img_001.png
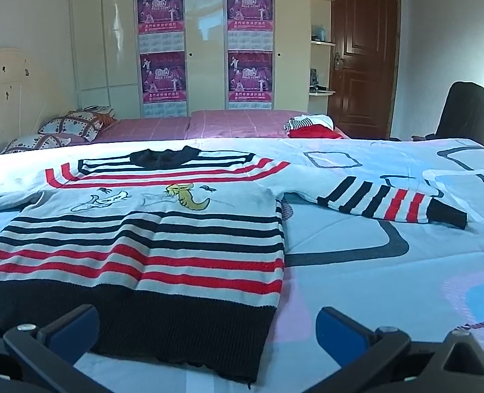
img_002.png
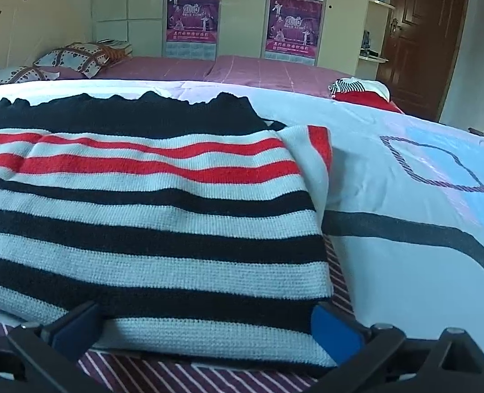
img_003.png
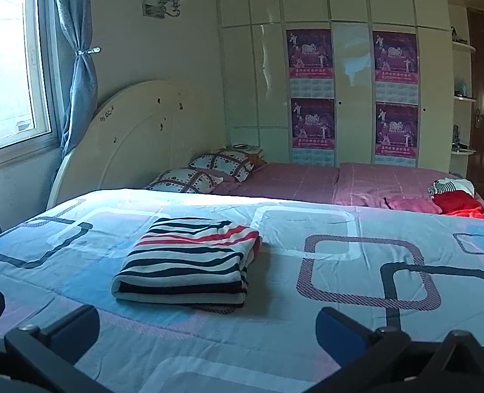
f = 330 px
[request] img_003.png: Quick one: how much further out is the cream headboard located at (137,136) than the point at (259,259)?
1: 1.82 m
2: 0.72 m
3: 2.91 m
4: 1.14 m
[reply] 4: 1.14 m
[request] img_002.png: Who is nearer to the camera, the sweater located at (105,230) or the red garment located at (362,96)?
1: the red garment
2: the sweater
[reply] 2: the sweater
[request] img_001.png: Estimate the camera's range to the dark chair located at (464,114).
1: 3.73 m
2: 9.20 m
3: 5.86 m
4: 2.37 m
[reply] 4: 2.37 m
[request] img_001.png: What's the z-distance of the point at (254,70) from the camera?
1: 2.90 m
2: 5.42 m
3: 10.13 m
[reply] 1: 2.90 m
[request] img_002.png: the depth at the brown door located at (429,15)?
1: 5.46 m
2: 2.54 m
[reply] 2: 2.54 m
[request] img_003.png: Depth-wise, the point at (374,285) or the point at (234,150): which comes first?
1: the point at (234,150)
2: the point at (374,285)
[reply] 2: the point at (374,285)
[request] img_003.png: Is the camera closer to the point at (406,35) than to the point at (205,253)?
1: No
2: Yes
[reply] 1: No
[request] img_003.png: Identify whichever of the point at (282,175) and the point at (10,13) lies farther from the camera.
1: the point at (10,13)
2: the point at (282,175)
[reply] 2: the point at (282,175)
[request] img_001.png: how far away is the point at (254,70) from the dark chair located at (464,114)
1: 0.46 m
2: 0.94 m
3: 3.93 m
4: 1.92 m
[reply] 4: 1.92 m
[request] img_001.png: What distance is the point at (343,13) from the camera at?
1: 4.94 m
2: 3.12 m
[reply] 2: 3.12 m
